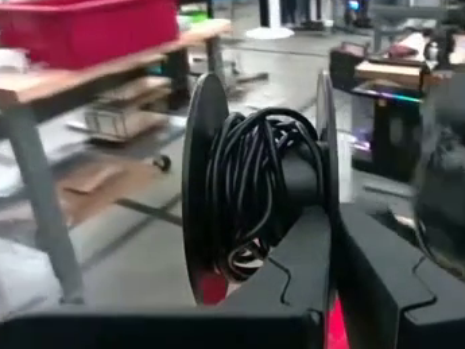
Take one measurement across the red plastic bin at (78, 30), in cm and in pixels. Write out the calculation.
True span ≈ 63.2 cm
Opposite edges: (0, 41), (176, 16)
Span in pixels = √((176 − 0)² + (41 − 16)²) = 178 px
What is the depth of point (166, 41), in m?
1.776
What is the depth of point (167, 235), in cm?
222.5
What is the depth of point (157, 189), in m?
2.638
